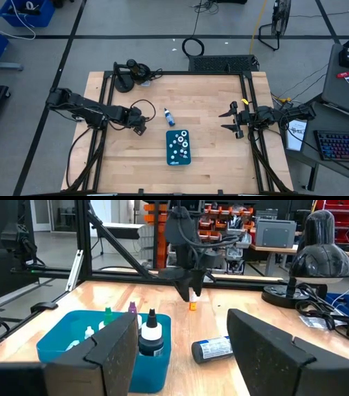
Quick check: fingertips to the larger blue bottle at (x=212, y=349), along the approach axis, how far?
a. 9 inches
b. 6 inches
a
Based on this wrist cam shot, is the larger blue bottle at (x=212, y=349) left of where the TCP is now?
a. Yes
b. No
b
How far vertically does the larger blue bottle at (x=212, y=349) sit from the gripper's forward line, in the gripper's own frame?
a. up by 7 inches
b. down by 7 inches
b
